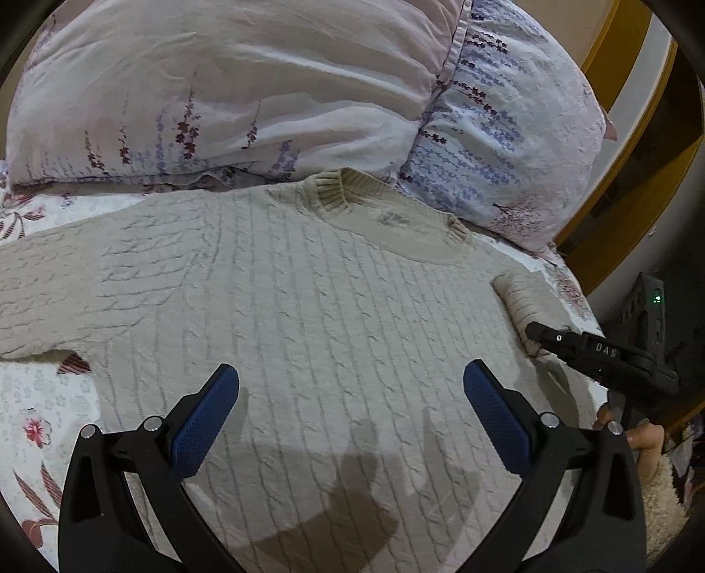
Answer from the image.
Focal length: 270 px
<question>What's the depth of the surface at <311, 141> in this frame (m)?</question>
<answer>0.213 m.</answer>
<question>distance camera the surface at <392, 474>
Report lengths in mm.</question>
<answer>125 mm.</answer>
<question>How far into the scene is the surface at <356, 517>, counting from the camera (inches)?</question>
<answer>4.0 in.</answer>
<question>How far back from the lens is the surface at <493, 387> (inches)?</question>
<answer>3.2 in.</answer>
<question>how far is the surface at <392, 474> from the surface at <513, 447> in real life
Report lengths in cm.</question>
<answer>8.9 cm.</answer>
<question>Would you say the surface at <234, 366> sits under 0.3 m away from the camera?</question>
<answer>Yes.</answer>
